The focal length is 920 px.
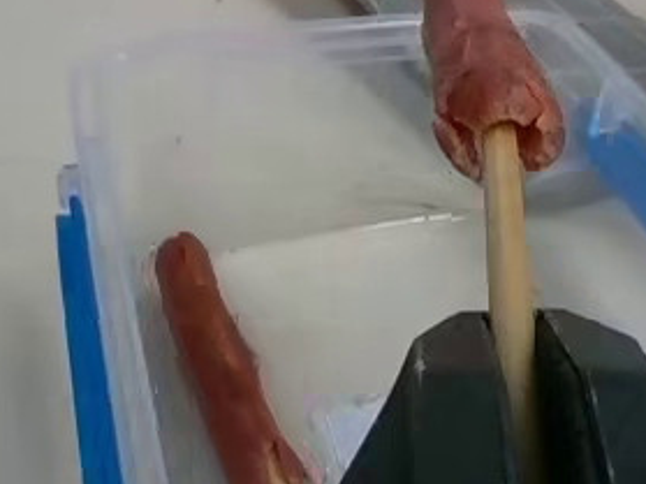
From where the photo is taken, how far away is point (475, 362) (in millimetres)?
78

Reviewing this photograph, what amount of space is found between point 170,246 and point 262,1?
201 mm

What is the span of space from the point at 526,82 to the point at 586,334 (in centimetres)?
6.0

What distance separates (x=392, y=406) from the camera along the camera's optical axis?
7.5cm

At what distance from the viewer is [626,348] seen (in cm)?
7.9

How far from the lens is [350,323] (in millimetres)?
236

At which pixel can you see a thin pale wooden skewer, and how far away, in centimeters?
(503, 223), 10.8 centimeters

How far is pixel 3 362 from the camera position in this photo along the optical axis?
0.776ft

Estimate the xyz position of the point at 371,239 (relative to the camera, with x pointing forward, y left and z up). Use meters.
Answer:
(0.262, -0.014, 0.001)

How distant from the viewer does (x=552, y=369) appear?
79 millimetres

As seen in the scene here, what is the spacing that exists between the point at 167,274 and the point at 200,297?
1.2 cm

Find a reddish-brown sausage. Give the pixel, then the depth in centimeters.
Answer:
(480,40), 14.3 centimeters

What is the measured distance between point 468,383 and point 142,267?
0.614 ft

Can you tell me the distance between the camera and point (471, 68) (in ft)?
0.441

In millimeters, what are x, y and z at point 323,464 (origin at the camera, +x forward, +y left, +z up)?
(204, 0, -50)

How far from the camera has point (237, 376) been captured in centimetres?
20.8
